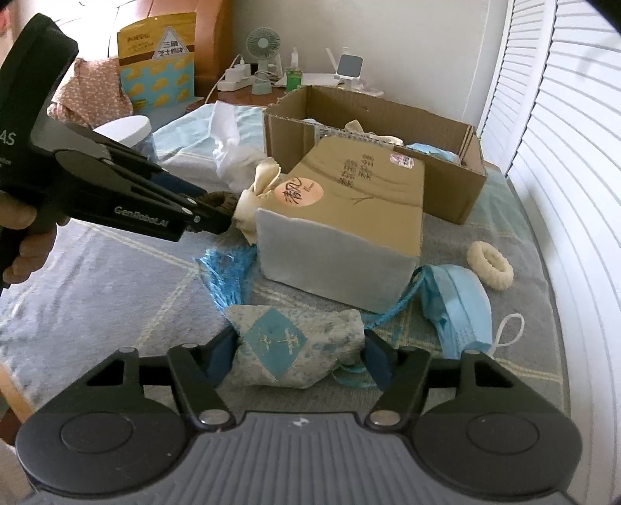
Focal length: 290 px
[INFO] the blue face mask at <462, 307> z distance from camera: 14.5 cm.
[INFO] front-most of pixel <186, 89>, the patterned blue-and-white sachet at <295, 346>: The patterned blue-and-white sachet at <295, 346>.
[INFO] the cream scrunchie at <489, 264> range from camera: 18.3 cm.
